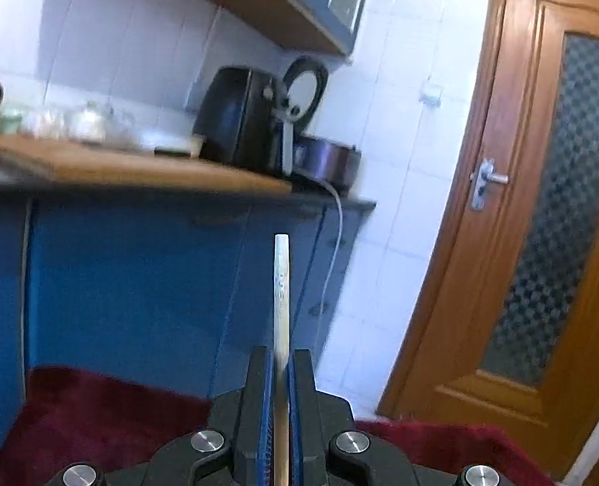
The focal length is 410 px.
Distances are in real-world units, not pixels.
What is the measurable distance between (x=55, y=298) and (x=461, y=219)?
125.0 centimetres

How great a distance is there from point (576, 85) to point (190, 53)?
130.3cm

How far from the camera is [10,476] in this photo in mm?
218

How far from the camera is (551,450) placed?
122.2 cm

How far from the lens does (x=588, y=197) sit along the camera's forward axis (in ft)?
3.794

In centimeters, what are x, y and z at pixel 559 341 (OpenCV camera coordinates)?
(92.1, 34.2, 122.6)

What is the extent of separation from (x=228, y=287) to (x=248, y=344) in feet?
0.758

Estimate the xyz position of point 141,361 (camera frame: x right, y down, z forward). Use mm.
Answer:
(-268, 200, 645)

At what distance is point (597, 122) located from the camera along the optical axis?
1114mm

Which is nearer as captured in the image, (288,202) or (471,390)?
(288,202)

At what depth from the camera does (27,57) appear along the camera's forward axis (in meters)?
0.710

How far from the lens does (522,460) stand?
409 millimetres

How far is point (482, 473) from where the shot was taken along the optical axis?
6.5 centimetres

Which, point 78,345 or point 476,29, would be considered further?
point 476,29

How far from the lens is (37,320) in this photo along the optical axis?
43.4 centimetres

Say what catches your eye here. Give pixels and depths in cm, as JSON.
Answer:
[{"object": "wooden board", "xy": [119, 168], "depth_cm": 49.1}, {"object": "black air fryer", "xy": [240, 122], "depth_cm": 103.0}]

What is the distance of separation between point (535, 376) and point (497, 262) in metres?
0.455

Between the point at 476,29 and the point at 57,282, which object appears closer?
the point at 57,282
